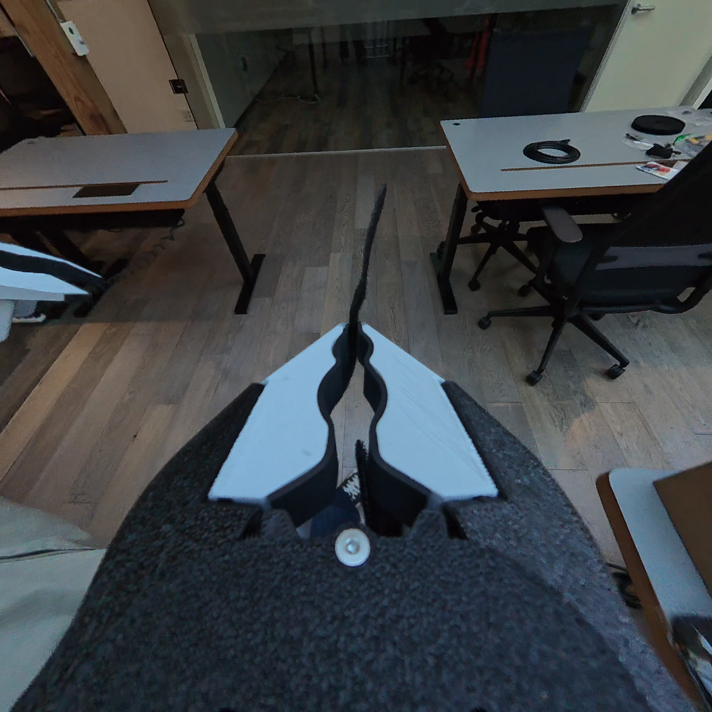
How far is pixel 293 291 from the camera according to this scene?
6.555 ft

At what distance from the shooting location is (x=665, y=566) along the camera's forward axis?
1.216 feet

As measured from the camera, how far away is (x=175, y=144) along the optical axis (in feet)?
5.131

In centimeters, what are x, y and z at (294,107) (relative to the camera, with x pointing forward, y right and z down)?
(423.7, -87.1, -352.2)

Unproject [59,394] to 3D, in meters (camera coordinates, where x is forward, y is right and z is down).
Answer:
(1.601, -1.587, 0.206)

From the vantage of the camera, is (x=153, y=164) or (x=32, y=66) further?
(x=32, y=66)

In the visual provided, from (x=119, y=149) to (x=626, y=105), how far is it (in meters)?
4.414

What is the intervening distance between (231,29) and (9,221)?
2606 mm

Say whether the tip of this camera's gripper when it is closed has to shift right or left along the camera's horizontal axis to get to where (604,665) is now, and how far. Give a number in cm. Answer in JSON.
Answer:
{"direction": "right", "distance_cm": 3.4}

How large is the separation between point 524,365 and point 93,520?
2083 millimetres

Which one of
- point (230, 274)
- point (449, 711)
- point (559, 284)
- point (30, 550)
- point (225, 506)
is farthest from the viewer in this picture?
point (230, 274)

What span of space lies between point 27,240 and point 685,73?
5.484m

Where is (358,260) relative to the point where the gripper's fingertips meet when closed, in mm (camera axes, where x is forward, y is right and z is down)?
(2006, 18, -672)

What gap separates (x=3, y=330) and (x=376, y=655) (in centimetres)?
32.8

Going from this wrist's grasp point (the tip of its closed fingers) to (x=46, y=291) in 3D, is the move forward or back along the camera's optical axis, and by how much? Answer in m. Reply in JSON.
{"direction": "forward", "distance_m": 0.067}

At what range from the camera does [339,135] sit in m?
3.656

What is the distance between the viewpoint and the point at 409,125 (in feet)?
11.751

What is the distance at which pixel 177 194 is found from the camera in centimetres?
123.7

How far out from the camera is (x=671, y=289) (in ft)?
3.734

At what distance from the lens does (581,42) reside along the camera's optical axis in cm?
144.7

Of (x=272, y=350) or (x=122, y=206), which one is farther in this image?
(x=272, y=350)

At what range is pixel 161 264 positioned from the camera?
224.7 centimetres

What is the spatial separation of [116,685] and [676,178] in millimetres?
1235

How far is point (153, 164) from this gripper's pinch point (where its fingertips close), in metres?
1.833

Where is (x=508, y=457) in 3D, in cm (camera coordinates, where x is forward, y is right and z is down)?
(7.2, 3.7, 2.4)

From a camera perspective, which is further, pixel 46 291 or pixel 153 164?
pixel 153 164

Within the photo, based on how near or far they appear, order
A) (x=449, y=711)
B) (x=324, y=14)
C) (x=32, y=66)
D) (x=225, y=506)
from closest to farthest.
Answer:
(x=449, y=711) → (x=225, y=506) → (x=324, y=14) → (x=32, y=66)
